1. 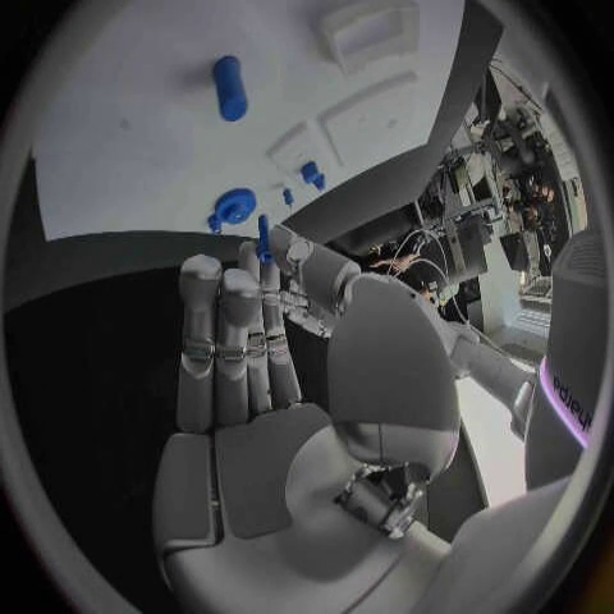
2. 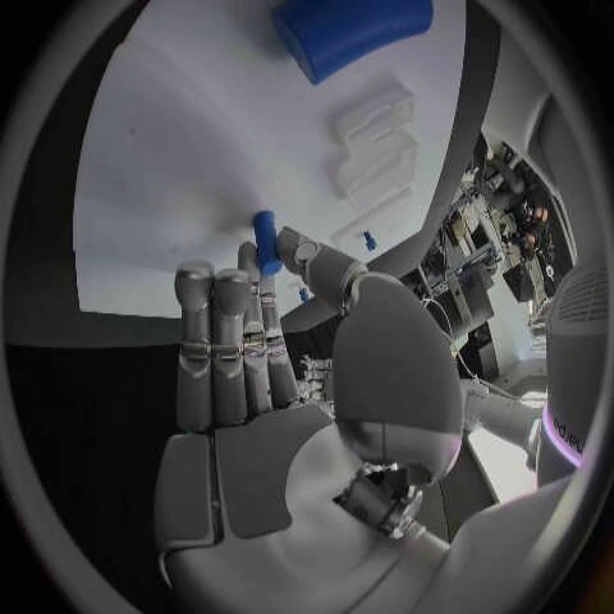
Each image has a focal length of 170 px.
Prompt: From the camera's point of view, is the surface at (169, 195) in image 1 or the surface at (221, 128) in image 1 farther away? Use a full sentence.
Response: Looking at the surface at (221, 128) in image 1 and the surface at (169, 195) in image 1, the one further back is the surface at (169, 195) in image 1.

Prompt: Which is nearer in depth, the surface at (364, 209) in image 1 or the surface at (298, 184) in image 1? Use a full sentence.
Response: For the surface at (364, 209) in image 1 versus the surface at (298, 184) in image 1, closer to the camera is the surface at (298, 184) in image 1.

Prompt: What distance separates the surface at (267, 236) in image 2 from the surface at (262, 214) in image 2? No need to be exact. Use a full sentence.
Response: The segment joining the surface at (267, 236) in image 2 and the surface at (262, 214) in image 2 has a length of 2 centimeters.

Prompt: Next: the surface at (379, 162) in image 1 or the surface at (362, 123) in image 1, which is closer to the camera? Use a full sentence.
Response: Between the surface at (379, 162) in image 1 and the surface at (362, 123) in image 1, the one closer to the camera is the surface at (362, 123) in image 1.

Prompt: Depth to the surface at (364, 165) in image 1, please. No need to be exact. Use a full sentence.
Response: Looking through the camera, the surface at (364, 165) in image 1 is about 25 centimeters away.

